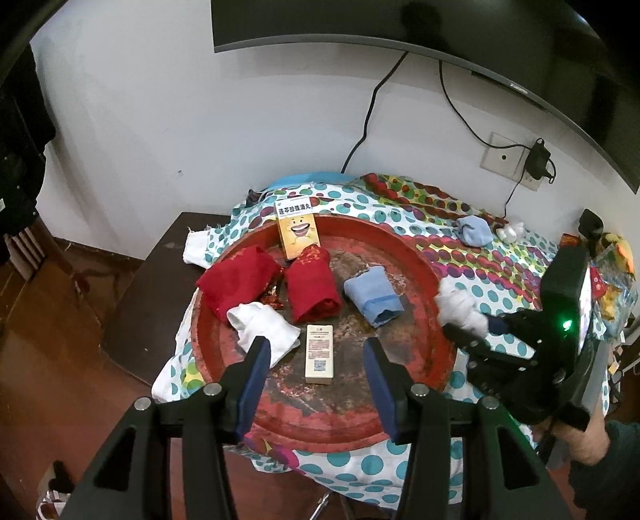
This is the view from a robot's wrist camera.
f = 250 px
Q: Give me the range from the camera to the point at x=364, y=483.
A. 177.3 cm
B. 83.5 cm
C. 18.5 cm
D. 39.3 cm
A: C
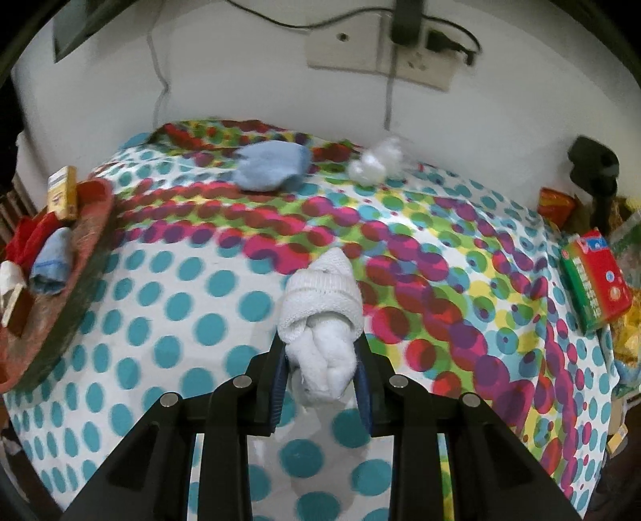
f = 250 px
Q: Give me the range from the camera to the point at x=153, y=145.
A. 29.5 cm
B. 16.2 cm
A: A
